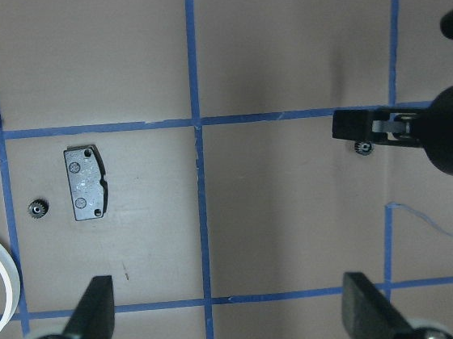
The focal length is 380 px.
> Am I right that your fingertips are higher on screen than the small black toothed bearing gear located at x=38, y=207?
No.
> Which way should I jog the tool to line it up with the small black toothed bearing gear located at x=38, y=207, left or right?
To line up with the small black toothed bearing gear located at x=38, y=207, the gripper must shift left.
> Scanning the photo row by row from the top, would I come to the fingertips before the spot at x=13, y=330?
Yes.
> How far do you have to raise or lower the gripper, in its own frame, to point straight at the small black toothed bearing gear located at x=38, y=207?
The up/down move of the end effector in its own frame that lines it up with the small black toothed bearing gear located at x=38, y=207 is 2.0 inches down.
